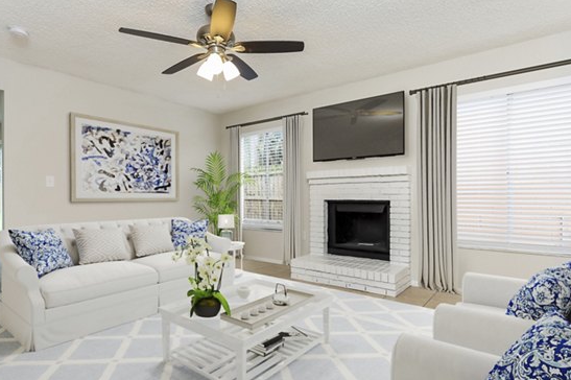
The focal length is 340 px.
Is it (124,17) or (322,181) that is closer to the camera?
(124,17)

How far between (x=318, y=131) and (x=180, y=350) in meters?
3.39

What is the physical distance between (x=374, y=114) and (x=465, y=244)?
1.89m

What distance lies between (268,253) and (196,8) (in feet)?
12.4

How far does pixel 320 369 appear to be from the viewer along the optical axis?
2114 millimetres

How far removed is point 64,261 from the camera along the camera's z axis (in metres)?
2.91

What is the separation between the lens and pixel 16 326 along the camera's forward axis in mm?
2514

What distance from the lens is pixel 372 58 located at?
3708 mm

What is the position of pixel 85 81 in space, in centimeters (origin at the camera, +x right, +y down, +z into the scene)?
(-258, -139, 431)

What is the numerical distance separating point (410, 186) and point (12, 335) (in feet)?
13.3

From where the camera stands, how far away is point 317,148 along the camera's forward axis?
4799 millimetres

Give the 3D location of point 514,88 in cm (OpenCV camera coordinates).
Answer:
(236, -105, 347)

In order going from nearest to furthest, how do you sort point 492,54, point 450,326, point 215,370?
point 450,326 → point 215,370 → point 492,54

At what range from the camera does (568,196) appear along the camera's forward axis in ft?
10.7

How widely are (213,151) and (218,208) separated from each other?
112 centimetres

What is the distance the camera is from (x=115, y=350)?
2.35 m

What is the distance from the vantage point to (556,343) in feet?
2.85

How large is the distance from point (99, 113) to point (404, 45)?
3.87 metres

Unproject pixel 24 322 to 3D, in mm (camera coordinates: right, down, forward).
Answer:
(-1874, 949, 2400)

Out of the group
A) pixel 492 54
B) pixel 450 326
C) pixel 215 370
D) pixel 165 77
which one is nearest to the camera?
pixel 450 326

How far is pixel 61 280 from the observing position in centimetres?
255

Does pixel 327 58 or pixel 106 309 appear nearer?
pixel 106 309

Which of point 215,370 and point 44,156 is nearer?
point 215,370
